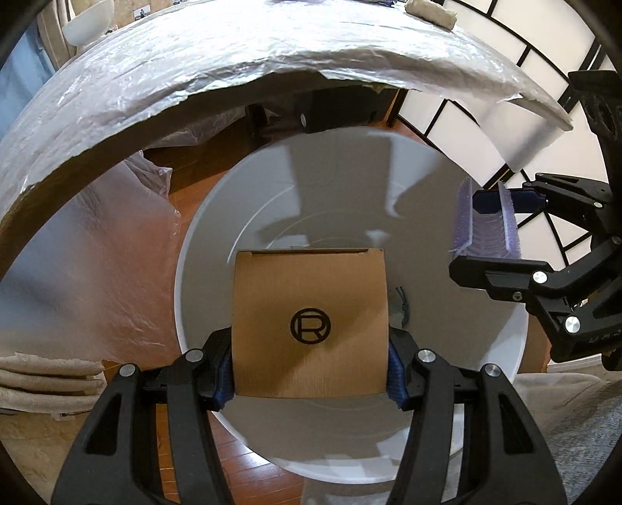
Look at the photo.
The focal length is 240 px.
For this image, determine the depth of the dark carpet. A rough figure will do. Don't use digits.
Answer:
Not visible.
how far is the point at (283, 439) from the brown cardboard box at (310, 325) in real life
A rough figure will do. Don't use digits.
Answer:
One hundred seventeen millimetres.
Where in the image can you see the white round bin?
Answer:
(218, 240)
